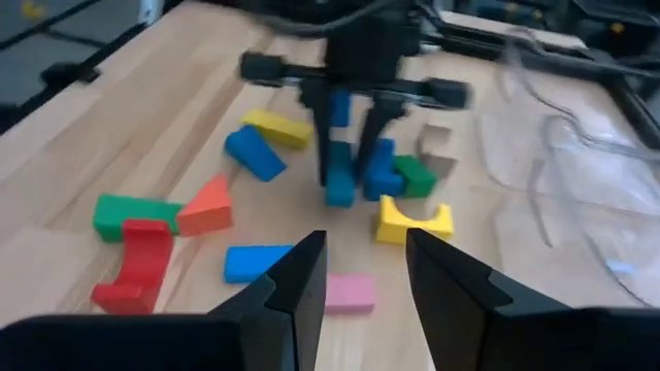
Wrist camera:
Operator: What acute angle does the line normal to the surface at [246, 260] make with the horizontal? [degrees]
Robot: About 87 degrees
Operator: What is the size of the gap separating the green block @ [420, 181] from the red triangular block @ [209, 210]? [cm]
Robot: About 15.8 centimeters
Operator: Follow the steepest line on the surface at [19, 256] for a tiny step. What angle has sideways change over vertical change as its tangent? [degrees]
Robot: About 90 degrees
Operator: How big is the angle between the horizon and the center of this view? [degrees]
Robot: About 48 degrees
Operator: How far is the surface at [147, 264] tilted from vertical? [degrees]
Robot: About 73 degrees
